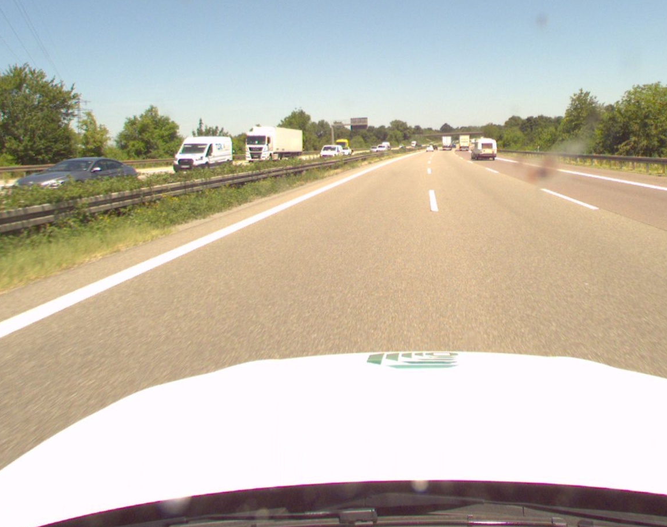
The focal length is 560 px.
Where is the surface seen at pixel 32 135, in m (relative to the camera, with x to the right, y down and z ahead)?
(-21.40, -9.34, 42.56)

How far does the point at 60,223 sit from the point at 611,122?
4327 centimetres

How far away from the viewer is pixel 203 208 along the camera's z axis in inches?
546

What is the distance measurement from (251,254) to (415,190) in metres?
11.1

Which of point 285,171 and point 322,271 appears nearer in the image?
point 322,271

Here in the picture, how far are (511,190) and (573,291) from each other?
506 inches

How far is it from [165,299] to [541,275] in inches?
160

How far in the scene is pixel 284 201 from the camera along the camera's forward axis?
16241mm

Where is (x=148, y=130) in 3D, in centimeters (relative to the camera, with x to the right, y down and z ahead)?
(-1826, -1327, 5740)

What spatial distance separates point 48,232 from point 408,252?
5878 millimetres

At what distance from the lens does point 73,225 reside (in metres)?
9.89

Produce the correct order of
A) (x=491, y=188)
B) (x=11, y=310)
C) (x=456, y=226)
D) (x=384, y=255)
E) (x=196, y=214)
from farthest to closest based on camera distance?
1. (x=491, y=188)
2. (x=196, y=214)
3. (x=456, y=226)
4. (x=384, y=255)
5. (x=11, y=310)

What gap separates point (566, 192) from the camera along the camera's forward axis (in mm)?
16602

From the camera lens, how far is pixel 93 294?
21.2 ft

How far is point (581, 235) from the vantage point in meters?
8.90

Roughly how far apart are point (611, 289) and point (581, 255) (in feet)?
5.98

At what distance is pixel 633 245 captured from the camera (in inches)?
312

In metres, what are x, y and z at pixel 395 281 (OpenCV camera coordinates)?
(0.73, 0.18, 6.40)

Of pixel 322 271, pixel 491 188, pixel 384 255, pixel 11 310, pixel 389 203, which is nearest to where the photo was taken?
pixel 11 310

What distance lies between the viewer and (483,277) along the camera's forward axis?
642cm

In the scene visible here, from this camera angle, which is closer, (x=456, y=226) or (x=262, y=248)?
(x=262, y=248)

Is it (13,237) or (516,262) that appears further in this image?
(13,237)

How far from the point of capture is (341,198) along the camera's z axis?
16.6 meters
